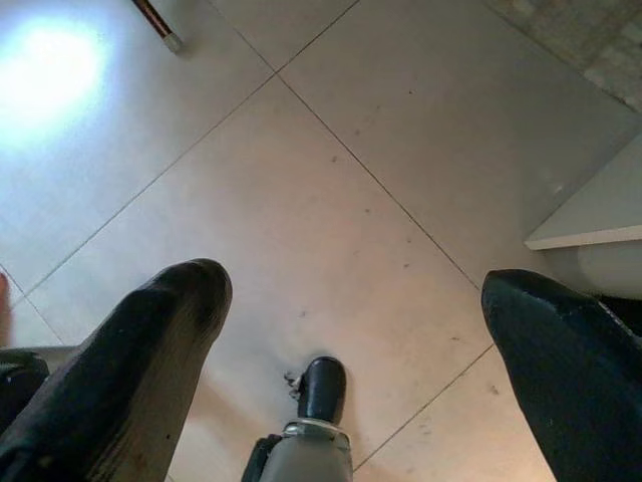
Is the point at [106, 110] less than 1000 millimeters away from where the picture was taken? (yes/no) Yes
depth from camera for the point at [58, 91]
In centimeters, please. 72.5
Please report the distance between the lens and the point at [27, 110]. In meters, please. 0.721
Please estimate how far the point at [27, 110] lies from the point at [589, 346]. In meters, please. 0.903
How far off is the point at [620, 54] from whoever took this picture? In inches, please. 26.1
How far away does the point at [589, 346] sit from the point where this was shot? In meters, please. 0.064
